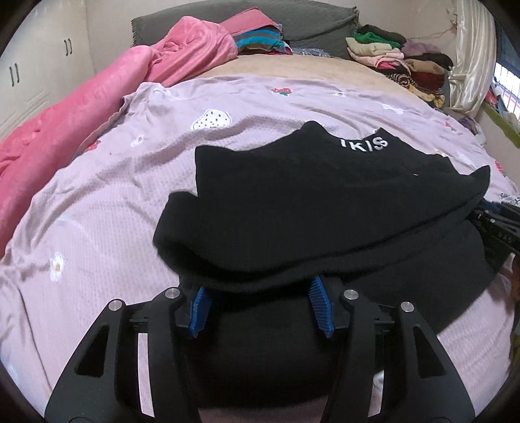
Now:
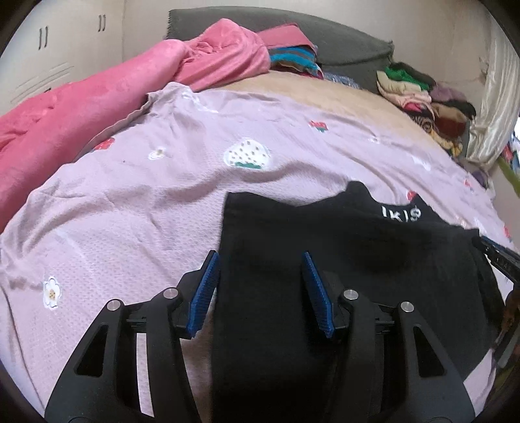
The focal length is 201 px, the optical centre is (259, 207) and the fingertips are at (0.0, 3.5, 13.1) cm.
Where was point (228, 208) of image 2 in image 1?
[197, 160]
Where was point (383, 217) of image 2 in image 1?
[342, 148]
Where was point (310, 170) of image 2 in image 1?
[267, 121]
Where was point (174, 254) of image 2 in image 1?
[152, 201]
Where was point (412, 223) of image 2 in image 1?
[377, 151]
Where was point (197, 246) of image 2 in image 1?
[171, 192]
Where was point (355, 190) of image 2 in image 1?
[309, 128]
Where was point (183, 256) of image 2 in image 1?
[160, 202]
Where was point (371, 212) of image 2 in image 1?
[328, 144]
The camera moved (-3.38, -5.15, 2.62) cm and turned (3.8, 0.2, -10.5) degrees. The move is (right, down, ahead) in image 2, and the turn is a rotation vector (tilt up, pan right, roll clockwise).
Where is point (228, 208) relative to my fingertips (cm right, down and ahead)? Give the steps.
Same point in image 1: (197, 160)
Lens distortion: too large to triangulate
Depth by eye ≈ 16.7 cm
Right of the camera = (x − centre x) × depth ÷ focal length = (228 − 259) × 16.7 ÷ 201 = -2.6 cm
Down from the camera = (y − centre y) × depth ÷ focal length = (208 − 207) × 16.7 ÷ 201 = 0.1 cm
Offset = (right, down, depth) − fingertips = (-2.6, 0.1, 16.7) − (0.0, 3.5, 13.1) = (-2.6, -3.4, 3.6) cm
Would closing now pinch that exact spot? no
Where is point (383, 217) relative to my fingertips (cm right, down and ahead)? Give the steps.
Same point in image 1: (342, 148)
Lens distortion: too large to triangulate
Depth by eye ≈ 17.8 cm
Right of the camera ≈ 12.7 cm
Down from the camera ≈ 1.1 cm
Offset = (right, down, depth) − fingertips = (12.7, 1.1, 17.8) − (0.0, 3.5, 13.1) = (12.7, -2.4, 4.7) cm
Would closing now pinch that exact spot? no
